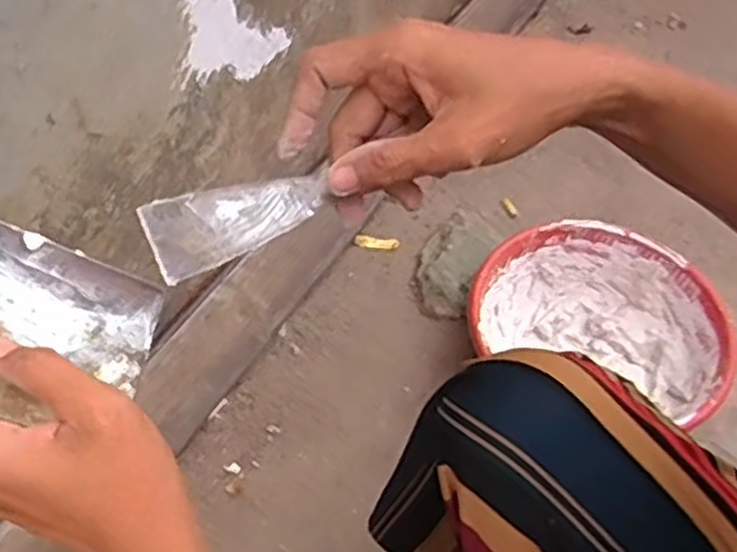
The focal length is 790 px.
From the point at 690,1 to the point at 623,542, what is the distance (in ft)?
3.760

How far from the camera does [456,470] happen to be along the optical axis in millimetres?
474

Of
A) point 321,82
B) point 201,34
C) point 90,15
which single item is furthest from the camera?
point 201,34

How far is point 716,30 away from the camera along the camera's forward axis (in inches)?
52.41

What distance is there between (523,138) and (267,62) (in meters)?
0.433

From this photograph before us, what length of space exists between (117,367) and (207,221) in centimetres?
7.6

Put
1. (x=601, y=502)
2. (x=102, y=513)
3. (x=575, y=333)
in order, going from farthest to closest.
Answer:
(x=575, y=333) → (x=601, y=502) → (x=102, y=513)

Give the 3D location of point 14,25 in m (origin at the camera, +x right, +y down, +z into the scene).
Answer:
(-0.198, -0.140, 0.437)

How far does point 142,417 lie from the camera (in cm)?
30.2

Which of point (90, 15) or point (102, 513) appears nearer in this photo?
point (102, 513)

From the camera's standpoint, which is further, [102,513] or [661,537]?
[661,537]

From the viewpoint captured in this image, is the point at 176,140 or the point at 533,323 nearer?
the point at 176,140

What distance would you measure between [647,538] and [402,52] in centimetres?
29.8

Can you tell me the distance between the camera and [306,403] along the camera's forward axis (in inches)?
32.76

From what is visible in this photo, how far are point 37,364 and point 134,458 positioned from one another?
5.3 centimetres

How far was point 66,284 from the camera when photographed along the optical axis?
33.9cm

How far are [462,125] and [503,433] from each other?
19.0 cm

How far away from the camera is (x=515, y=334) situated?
925 millimetres

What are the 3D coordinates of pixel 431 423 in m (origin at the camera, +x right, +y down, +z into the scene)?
(0.038, 0.091, 0.487)

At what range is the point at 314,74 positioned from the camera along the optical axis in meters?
0.352

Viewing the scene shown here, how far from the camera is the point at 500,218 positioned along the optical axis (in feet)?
3.401

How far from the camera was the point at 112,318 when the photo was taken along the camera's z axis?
0.347m

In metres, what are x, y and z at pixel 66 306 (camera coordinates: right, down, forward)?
(-0.132, 0.013, 0.336)
